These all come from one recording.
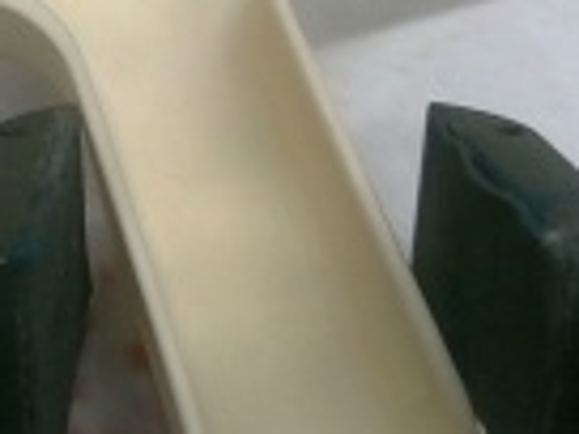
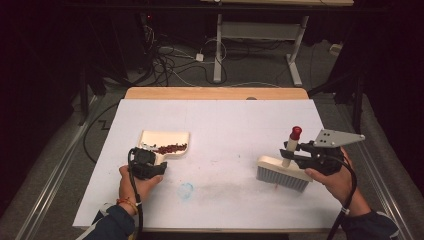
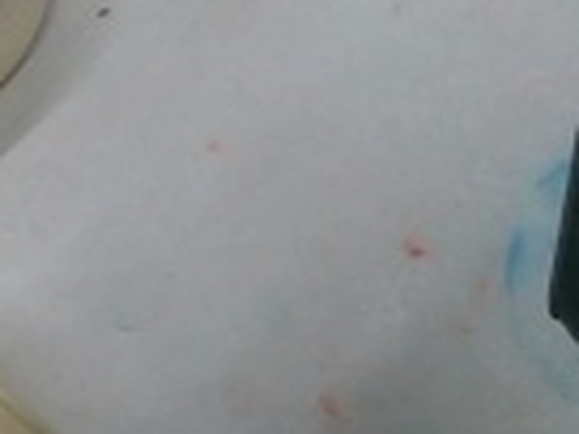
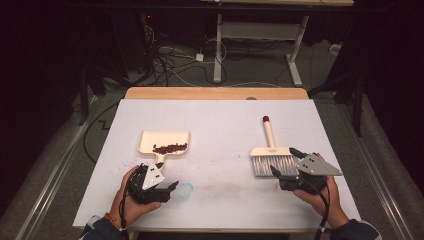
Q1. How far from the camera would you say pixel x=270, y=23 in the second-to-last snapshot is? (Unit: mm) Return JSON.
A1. {"answer_mm": 181}

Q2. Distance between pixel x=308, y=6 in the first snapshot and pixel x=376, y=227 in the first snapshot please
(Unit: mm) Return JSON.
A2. {"answer_mm": 32}

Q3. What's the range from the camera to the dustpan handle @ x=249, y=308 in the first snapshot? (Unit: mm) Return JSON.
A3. {"answer_mm": 113}

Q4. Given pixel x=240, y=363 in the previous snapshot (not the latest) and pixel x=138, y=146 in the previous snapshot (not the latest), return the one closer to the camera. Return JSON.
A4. {"answer": "pixel x=240, y=363 in the previous snapshot (not the latest)"}

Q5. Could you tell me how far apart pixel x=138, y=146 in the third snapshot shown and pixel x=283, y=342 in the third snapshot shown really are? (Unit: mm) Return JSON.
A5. {"answer_mm": 49}

